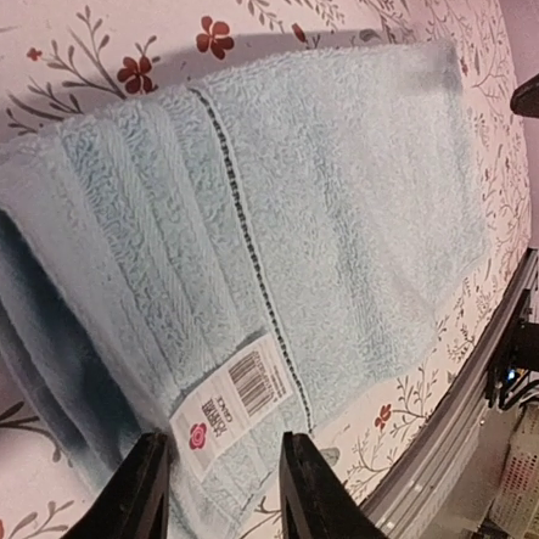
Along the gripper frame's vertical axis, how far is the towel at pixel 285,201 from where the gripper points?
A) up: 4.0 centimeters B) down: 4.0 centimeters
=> A
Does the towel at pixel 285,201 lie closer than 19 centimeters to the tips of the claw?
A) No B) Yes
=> B
